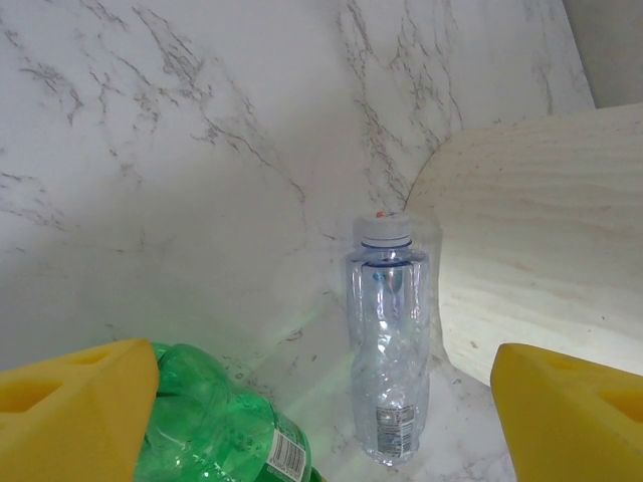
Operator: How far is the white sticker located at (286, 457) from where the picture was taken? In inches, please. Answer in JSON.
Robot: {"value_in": 8.1}
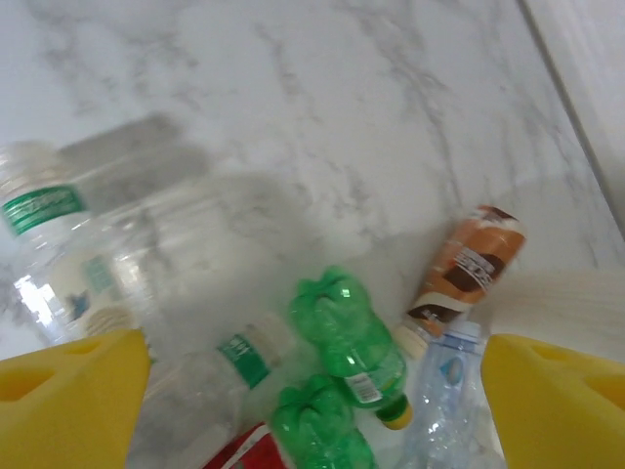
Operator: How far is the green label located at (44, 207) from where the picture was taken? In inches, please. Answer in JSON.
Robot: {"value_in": 8.5}
